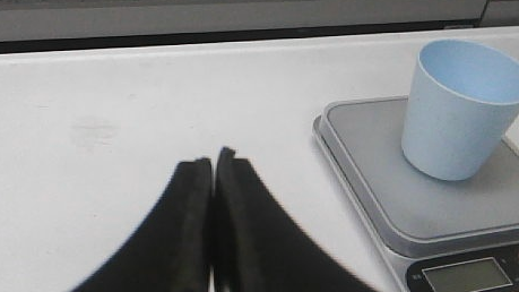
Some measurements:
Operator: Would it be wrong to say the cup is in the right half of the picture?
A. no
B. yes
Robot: A.
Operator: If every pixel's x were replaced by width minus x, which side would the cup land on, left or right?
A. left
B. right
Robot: A.
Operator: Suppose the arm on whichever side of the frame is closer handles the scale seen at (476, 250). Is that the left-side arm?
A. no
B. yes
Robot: A.
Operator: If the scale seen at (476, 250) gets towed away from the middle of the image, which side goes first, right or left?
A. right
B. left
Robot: A.
